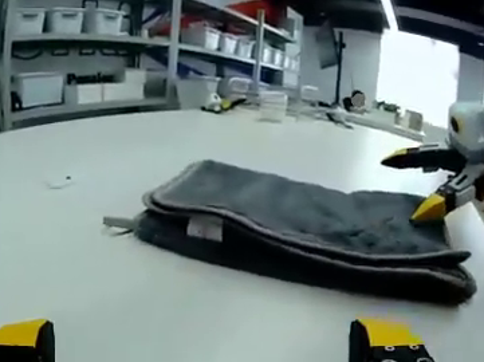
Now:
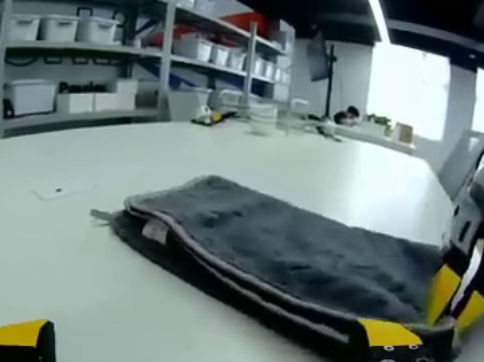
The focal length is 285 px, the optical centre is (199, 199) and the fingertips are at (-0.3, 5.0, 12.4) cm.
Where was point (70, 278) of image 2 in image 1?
[77, 269]
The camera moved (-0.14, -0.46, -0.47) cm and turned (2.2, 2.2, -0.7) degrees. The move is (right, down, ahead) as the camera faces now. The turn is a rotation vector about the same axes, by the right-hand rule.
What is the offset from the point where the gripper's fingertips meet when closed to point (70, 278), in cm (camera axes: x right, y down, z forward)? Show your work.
In image 1: (77, 269)
Lens distortion: too large to triangulate
Estimated depth ≈ 21.3 cm
Right of the camera ≈ -10.8 cm
Down from the camera ≈ 6.5 cm
From the fingertips = (right, down, depth) − fingertips = (-10.8, 6.5, 21.3) − (-0.3, 5.0, 12.4) = (-10.5, 1.5, 8.9) cm
Would closing now pinch that exact spot? no
